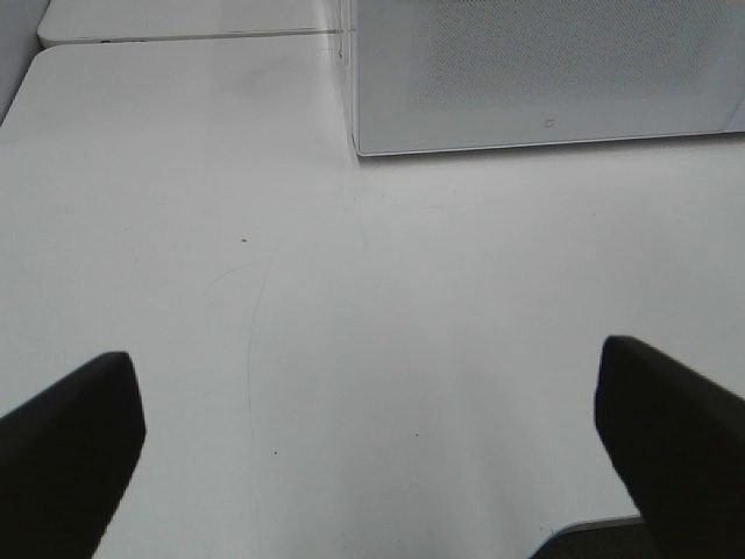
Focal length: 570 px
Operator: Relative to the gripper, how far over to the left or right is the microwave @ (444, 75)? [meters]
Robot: 0.065 to the right
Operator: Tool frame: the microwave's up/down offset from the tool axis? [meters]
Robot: 0.042 up
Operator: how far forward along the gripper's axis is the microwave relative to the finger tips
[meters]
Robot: 0.385
